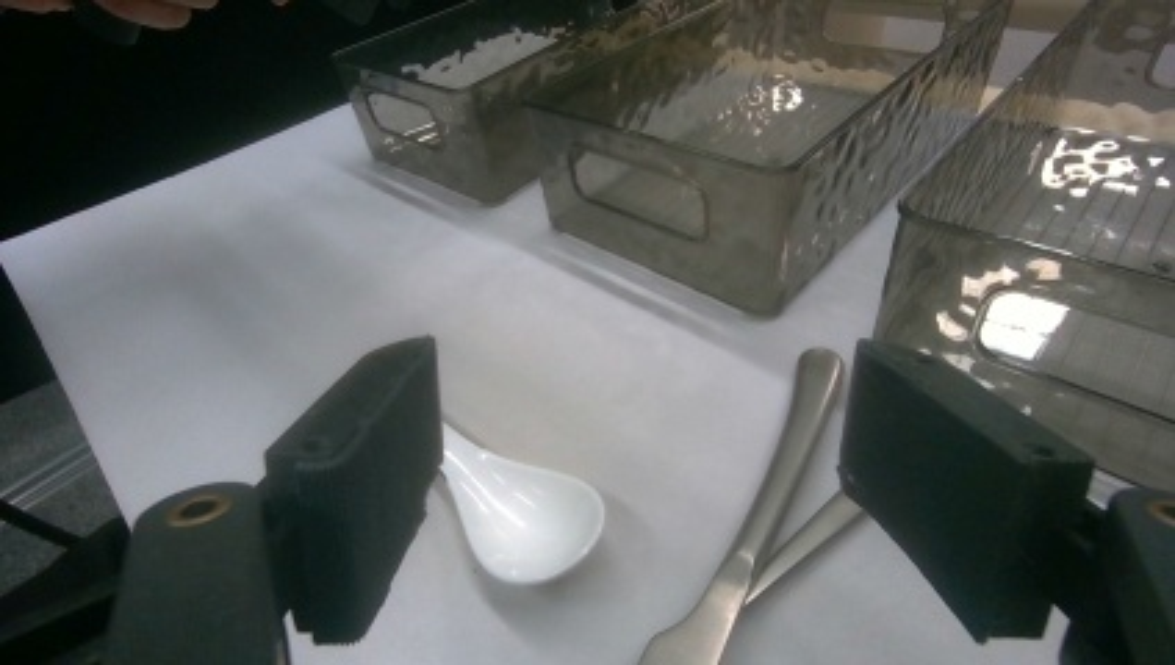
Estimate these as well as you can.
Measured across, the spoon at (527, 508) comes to 40 millimeters.
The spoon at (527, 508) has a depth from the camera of 221 millimeters.
